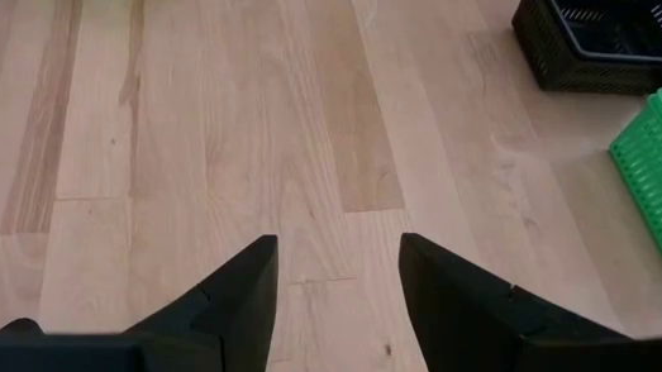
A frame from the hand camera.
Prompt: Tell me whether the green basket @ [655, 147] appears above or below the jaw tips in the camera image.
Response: Above.

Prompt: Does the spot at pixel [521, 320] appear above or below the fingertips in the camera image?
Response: Below.

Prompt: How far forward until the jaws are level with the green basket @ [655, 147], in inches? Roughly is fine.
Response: 8 inches.

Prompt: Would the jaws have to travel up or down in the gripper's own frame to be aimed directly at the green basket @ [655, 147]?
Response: Down.

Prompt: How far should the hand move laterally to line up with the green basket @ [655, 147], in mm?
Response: Right 262 millimeters.

